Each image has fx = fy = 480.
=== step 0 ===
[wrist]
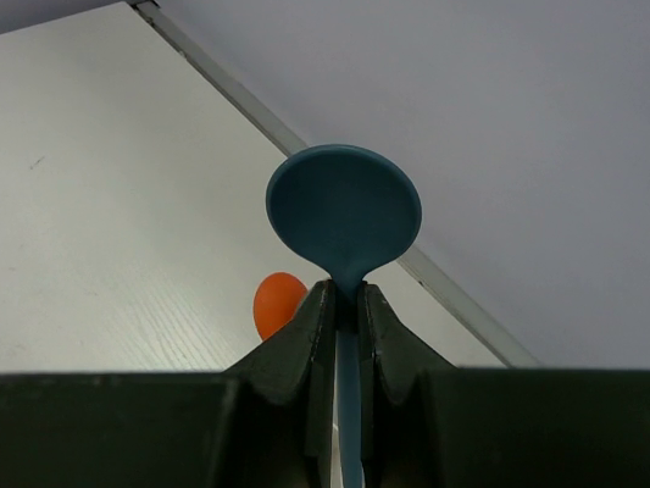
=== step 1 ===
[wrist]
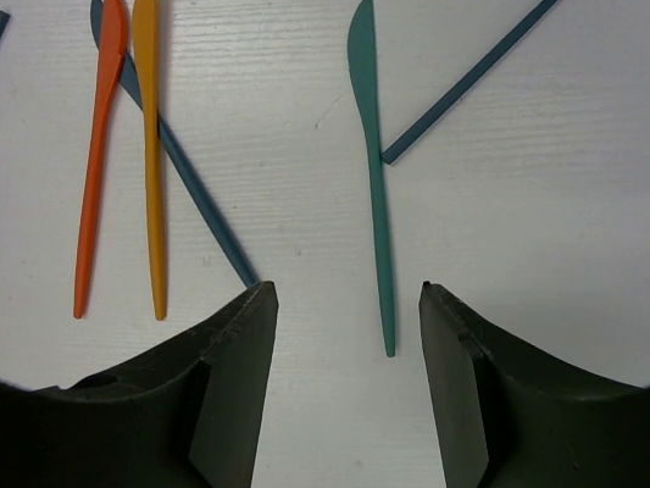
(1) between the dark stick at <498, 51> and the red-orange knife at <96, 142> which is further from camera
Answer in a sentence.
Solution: Between the dark stick at <498, 51> and the red-orange knife at <96, 142>, the greater distance from the camera belongs to the red-orange knife.
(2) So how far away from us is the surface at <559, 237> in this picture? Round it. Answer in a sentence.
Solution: Relative to the camera, the surface at <559, 237> sits at a depth of 10 inches.
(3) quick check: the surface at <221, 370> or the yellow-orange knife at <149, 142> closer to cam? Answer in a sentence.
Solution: Of the surface at <221, 370> and the yellow-orange knife at <149, 142>, the camera is closer to the surface at <221, 370>.
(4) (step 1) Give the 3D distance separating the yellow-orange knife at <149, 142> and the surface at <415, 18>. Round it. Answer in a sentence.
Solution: distance from the yellow-orange knife at <149, 142> to the surface at <415, 18> is roughly 6 inches
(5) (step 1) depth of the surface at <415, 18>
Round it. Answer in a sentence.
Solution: The estimated depth of the surface at <415, 18> from the camera is 9 inches.
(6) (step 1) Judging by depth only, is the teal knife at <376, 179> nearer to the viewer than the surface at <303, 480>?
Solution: Yep.
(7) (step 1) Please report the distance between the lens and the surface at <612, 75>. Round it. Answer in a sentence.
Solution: From where the picture was taken, the surface at <612, 75> is about 9 inches away.
